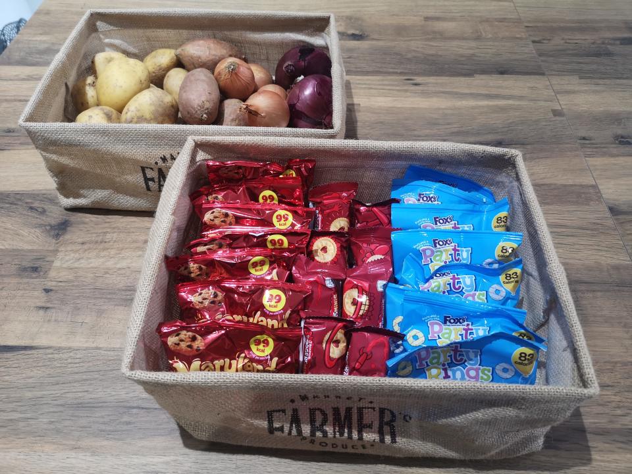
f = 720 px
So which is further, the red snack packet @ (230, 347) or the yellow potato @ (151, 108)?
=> yellow potato
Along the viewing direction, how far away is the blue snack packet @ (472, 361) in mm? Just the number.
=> 644
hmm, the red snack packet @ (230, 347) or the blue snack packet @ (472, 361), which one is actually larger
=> blue snack packet
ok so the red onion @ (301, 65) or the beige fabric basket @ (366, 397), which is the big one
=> beige fabric basket
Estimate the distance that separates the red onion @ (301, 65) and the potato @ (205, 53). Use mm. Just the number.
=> 117
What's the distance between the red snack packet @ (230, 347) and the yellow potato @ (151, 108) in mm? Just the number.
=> 310
